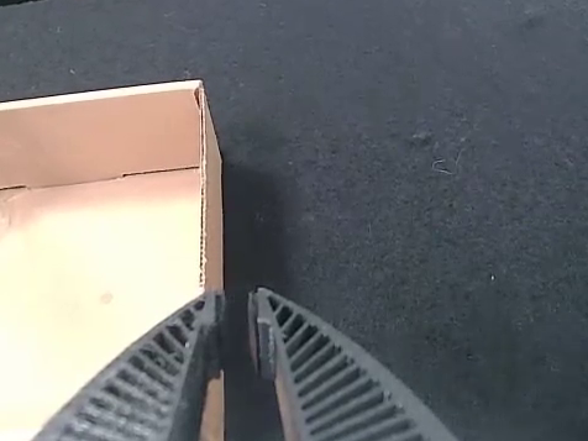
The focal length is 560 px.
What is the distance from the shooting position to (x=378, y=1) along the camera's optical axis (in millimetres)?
347

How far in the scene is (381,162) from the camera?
0.273 metres

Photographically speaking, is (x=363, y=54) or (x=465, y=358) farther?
(x=363, y=54)

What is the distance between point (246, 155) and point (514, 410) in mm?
166

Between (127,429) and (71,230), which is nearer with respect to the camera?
(127,429)

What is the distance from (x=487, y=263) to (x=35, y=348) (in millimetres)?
192

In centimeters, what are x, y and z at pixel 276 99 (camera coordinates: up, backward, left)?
(6.6, -30.6, 1.0)

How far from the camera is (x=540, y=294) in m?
0.226

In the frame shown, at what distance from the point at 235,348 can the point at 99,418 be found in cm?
12.8

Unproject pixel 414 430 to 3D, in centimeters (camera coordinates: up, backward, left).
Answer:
(-3.4, -9.0, -1.9)

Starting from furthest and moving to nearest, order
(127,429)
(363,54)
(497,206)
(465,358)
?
(363,54), (497,206), (465,358), (127,429)

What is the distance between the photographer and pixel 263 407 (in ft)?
0.689

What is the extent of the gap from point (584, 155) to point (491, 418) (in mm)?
134

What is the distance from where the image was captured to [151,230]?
0.262 meters

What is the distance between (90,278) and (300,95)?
145 mm

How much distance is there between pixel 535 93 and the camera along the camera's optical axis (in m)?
0.289

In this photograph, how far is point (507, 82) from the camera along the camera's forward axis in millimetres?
296

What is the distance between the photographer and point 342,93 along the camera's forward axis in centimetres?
30.4

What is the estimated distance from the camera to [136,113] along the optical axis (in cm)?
25.0

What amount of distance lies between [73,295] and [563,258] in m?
0.209

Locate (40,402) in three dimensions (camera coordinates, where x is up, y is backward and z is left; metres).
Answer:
(-0.072, -0.219, 0.100)

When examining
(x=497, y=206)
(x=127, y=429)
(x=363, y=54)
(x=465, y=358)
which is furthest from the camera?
(x=363, y=54)

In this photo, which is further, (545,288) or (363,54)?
(363,54)
